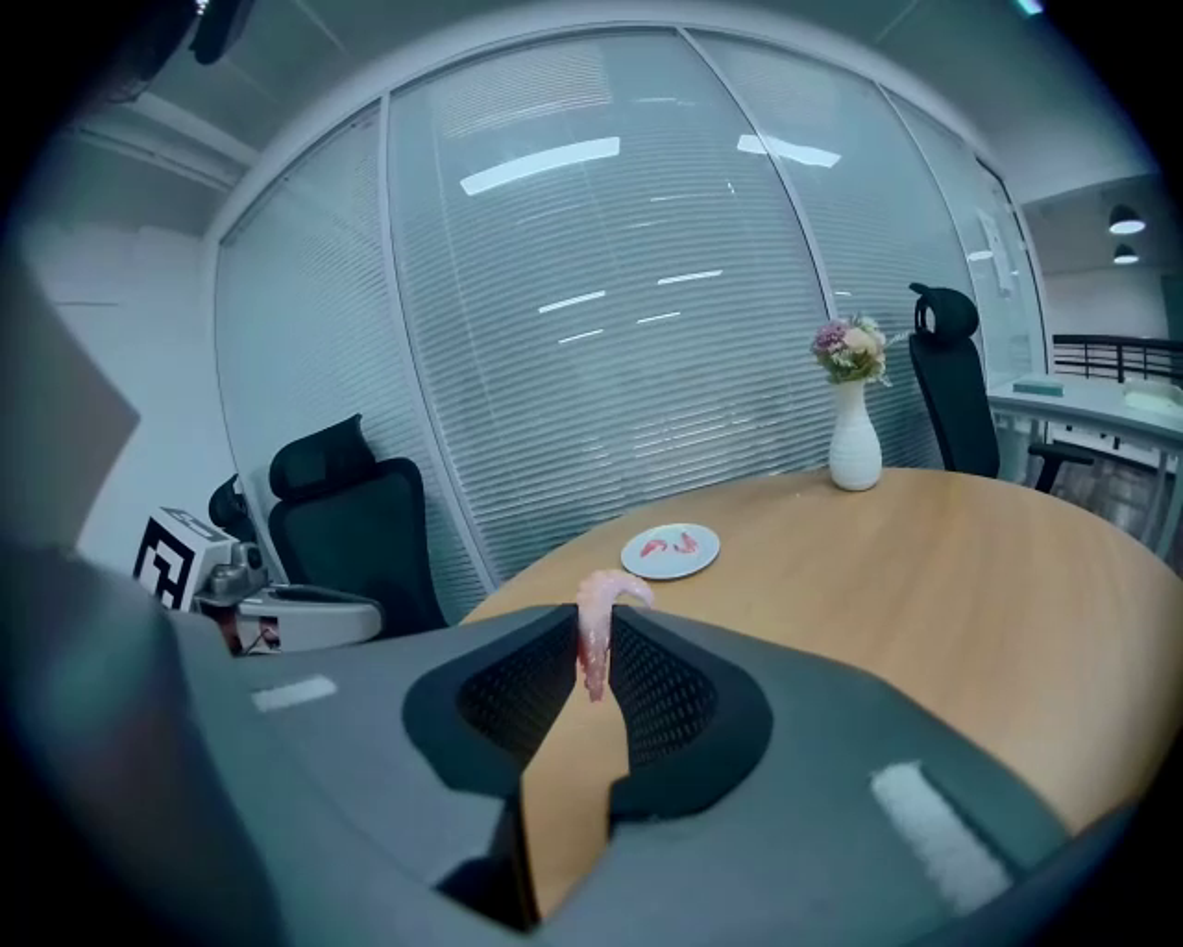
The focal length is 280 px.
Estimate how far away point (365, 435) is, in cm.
64.9
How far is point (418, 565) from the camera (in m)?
0.58
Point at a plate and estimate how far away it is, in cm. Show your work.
Pixel: (671, 548)
Edge pixels: (621, 552), (718, 552)
Size in the image = 718 − 621 = 97 px
Actual size ≈ 14.8 cm
Distance from the camera = focal length × actual size ÷ size in the image = 280 × 14.8 ÷ 97 = 42.7 cm
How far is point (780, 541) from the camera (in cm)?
37.1
